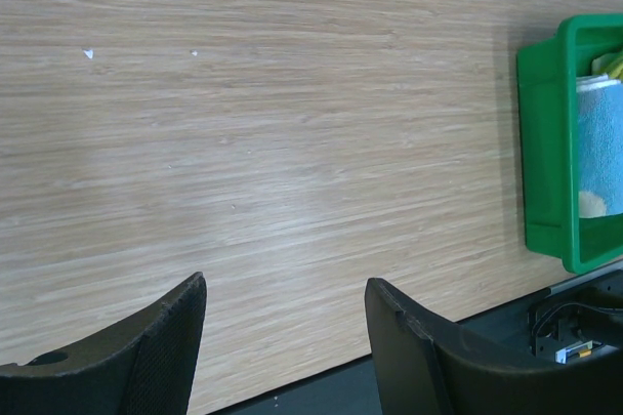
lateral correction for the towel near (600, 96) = Right by 0.30 metres.
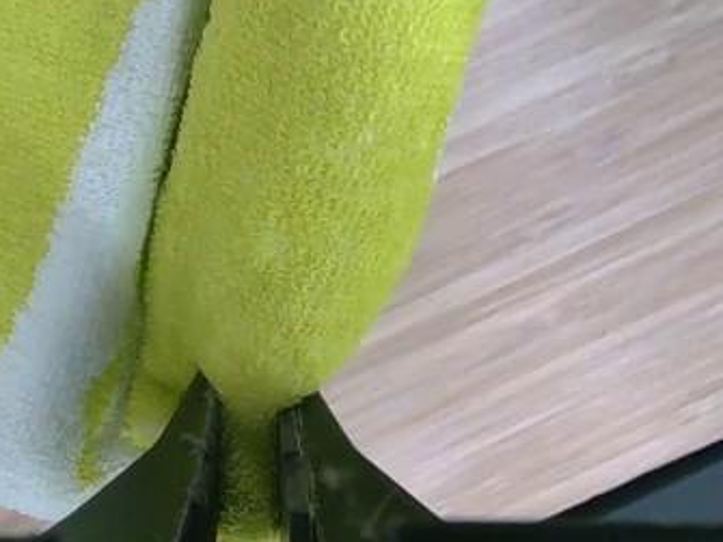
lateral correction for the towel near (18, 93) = Left by 0.03 metres.
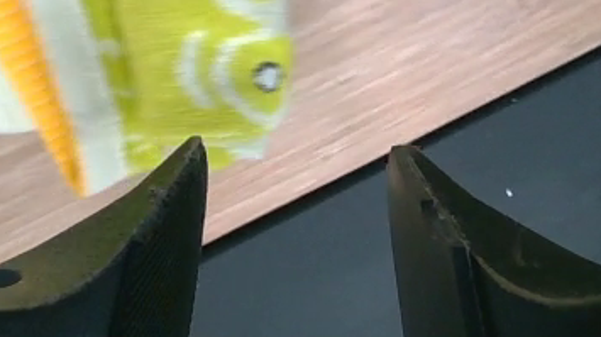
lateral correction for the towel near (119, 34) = Left by 0.06 metres.
